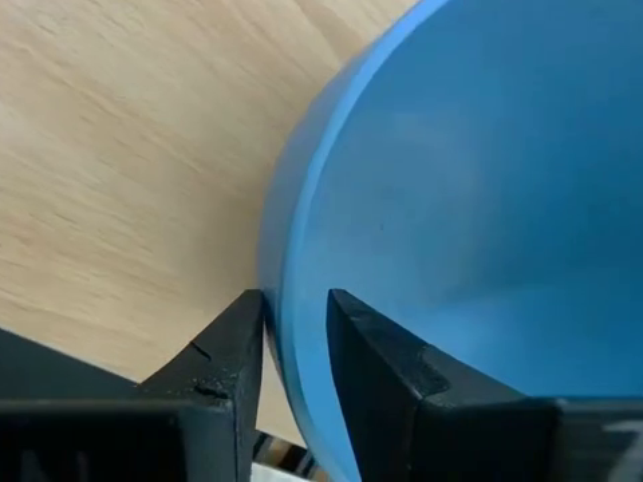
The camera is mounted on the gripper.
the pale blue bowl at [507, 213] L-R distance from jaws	Right 8.4 cm.
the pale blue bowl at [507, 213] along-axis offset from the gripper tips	6.6 cm.
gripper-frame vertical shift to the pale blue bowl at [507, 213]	Up 0.7 cm.
